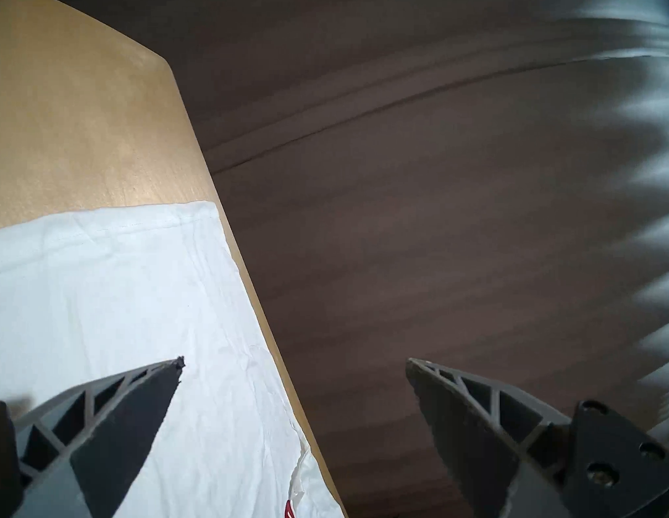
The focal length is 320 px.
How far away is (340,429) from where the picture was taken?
1.178 meters

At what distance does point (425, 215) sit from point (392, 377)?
57.2 centimetres

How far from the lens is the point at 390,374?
3.672 feet

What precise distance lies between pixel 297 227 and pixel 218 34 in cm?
63.9

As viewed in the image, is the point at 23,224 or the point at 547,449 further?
the point at 23,224

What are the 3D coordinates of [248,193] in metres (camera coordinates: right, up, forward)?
(-0.268, 0.212, 0.996)

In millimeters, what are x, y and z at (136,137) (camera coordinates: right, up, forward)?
(-203, 129, 303)

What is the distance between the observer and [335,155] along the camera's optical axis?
0.969 meters

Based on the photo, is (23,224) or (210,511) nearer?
(23,224)

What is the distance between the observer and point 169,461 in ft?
0.696

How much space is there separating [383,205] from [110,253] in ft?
2.806

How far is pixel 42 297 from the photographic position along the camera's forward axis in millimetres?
154

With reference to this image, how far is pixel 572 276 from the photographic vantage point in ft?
3.428

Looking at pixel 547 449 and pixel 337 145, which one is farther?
pixel 337 145

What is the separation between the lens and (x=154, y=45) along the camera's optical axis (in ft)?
2.907

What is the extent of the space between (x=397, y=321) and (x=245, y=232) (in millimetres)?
584

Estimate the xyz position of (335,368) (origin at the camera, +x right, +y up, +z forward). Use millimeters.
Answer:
(8, -390, 1119)

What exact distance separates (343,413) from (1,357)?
118.9cm

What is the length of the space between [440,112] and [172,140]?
0.813 meters

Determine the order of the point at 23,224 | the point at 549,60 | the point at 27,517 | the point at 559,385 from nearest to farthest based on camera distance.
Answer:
1. the point at 27,517
2. the point at 23,224
3. the point at 549,60
4. the point at 559,385

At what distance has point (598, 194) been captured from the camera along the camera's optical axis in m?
0.988

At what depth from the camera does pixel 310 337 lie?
109.7 cm

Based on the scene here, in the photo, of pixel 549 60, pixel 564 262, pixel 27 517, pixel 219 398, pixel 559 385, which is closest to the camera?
pixel 27 517
